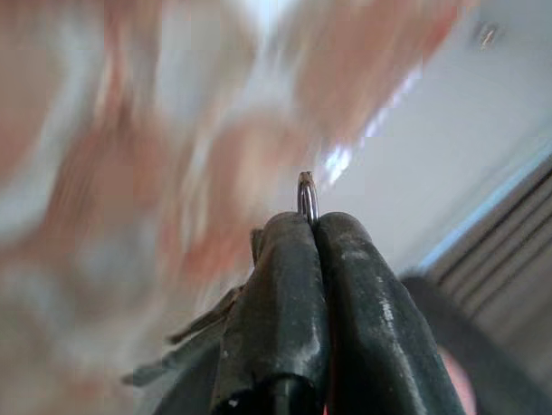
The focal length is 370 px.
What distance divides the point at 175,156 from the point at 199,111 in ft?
0.069

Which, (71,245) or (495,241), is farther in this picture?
(495,241)

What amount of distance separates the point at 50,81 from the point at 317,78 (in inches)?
4.51

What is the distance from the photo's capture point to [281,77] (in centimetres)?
16.0

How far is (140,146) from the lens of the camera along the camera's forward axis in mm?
136

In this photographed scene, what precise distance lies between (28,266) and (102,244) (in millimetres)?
27

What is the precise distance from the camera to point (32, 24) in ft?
0.296

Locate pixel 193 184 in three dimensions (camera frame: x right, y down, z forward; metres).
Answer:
(-0.038, -0.011, 0.168)

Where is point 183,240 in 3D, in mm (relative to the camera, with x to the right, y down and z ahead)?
(-48, 17, 191)

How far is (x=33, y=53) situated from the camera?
0.310 ft

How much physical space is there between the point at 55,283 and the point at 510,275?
1322 millimetres

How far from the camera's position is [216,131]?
157 millimetres

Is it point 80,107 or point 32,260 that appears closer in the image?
point 80,107

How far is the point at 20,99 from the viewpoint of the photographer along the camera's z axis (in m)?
0.100

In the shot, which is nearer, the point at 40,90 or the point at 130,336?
the point at 40,90

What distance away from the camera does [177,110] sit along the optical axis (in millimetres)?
137

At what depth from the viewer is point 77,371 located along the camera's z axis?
206 mm

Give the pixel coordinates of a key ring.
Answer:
(306, 196)
